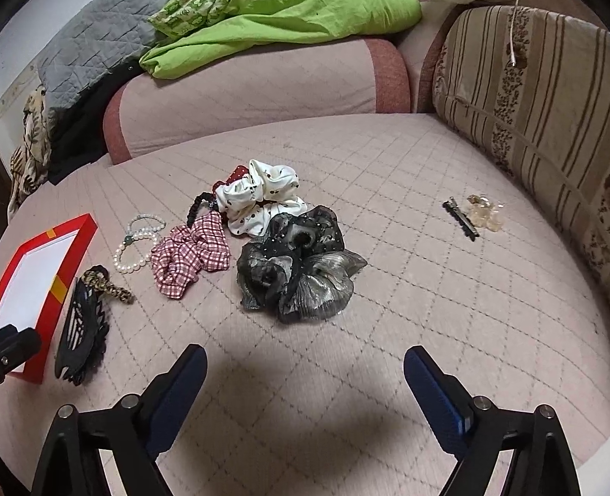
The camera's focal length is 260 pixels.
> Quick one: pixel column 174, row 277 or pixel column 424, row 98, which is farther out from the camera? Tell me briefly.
Pixel column 424, row 98, by depth.
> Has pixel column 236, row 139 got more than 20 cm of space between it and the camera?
yes
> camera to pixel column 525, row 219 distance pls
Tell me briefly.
25.0 cm or so.
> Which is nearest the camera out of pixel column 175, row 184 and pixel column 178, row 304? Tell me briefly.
Pixel column 178, row 304 sits closer.
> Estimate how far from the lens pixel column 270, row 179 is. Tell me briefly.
About 22.0 cm from the camera.
